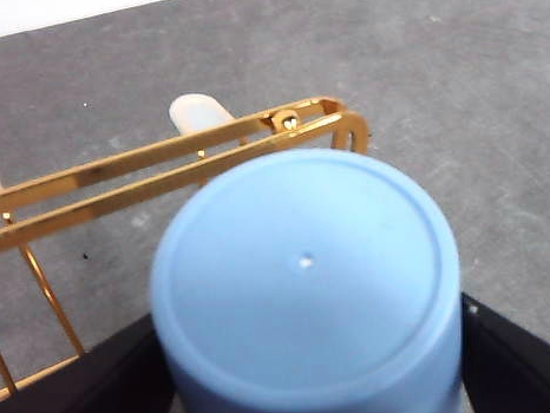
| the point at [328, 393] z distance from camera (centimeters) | 7.9 |
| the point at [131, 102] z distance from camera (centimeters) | 45.1 |
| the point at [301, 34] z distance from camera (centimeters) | 53.1 |
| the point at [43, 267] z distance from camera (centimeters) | 33.5 |
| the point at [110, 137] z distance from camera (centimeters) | 42.0 |
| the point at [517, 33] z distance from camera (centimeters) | 54.3 |
